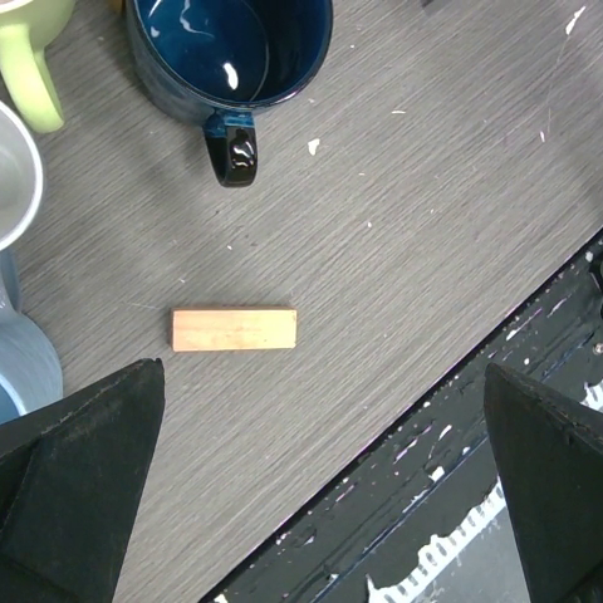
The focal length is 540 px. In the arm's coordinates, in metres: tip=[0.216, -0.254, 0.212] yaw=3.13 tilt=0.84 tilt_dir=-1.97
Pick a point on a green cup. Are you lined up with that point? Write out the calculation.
Green cup: pixel (4, 30)
Spot straight below the gripper: (201, 301)
Offset right in the picture ≈ -0.085 m
Offset up in the picture ≈ 0.113 m
Picture right, in the arm's axes = (cos(yaw), sin(yaw)) = (cos(3.13), sin(3.13)) = (-1.000, 0.012)
Picture up, in the arm's axes = (-sin(yaw), cos(yaw)) = (-0.012, -1.000)
Move = offset right × picture right + offset up × picture up = -0.085 × (-1.000, 0.012) + 0.113 × (-0.012, -1.000) = (0.084, -0.114) m
New position = tip + move = (0.216, -0.254) + (0.084, -0.114) = (0.300, -0.368) m
Length of the move = √(0.084² + (-0.114)²) = 0.142 m
Lined up (within 0.02 m)? 0.142 ≥ 0.02, so no
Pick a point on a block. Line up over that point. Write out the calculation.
Block: pixel (211, 329)
Spot straight below the gripper: (201, 301)
Offset right in the picture ≈ 0.003 m
Offset up in the picture ≈ -0.016 m
Picture right, in the arm's axes = (cos(yaw), sin(yaw)) = (cos(3.13), sin(3.13)) = (-1.000, 0.012)
Picture up, in the arm's axes = (-sin(yaw), cos(yaw)) = (-0.012, -1.000)
Move = offset right × picture right + offset up × picture up = 0.003 × (-1.000, 0.012) + (-0.016) × (-0.012, -1.000) = (-0.003, 0.016) m
New position = tip + move = (0.216, -0.254) + (-0.003, 0.016) = (0.213, -0.238) m
Length of the move = √((-0.003)² + 0.016²) = 0.016 m
Lined up before moving (within 0.02 m)? 0.016 < 0.02, so yes
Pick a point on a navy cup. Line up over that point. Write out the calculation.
Navy cup: pixel (230, 53)
Spot straight below the gripper: (201, 301)
Offset right in the picture ≈ 0.017 m
Offset up in the picture ≈ 0.143 m
Picture right, in the arm's axes = (cos(yaw), sin(yaw)) = (cos(3.13), sin(3.13)) = (-1.000, 0.012)
Picture up, in the arm's axes = (-sin(yaw), cos(yaw)) = (-0.012, -1.000)
Move = offset right × picture right + offset up × picture up = 0.017 × (-1.000, 0.012) + 0.143 × (-0.012, -1.000) = (-0.019, -0.143) m
New position = tip + move = (0.216, -0.254) + (-0.019, -0.143) = (0.197, -0.397) m
Length of the move = √((-0.019)² + (-0.143)²) = 0.144 m
Lined up before moving (within 0.02 m)? 0.144 ≥ 0.02, so no
